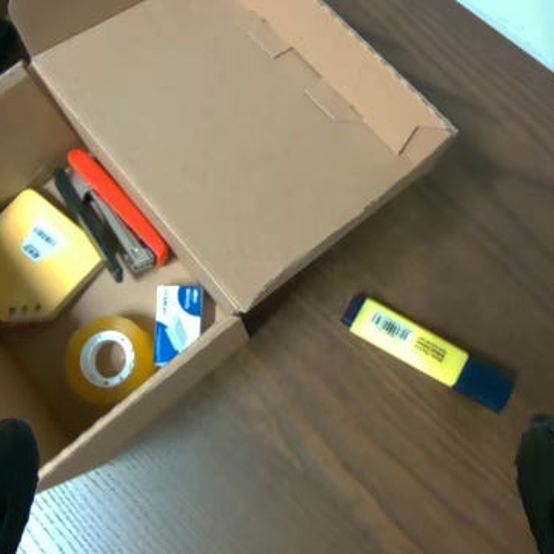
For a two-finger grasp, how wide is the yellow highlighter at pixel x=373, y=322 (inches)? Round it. It's about 1 inch across.
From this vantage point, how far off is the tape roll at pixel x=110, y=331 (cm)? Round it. I'd say 32 centimeters.
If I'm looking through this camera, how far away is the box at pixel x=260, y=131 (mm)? About 279 millimeters.
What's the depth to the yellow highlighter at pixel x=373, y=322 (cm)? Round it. Looks like 33 centimeters.
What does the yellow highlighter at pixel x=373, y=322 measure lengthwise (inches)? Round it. Looks like 5 inches.
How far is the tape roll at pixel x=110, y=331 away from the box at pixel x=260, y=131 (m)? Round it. Estimated: 0.16 meters.
